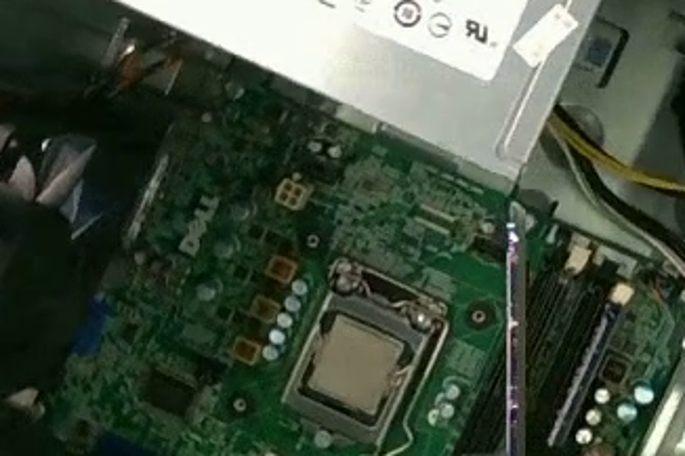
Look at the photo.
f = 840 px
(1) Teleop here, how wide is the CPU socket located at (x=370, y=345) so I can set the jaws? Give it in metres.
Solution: approx. 0.048 metres
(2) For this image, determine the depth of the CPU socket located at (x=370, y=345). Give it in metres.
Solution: approx. 0.337 metres
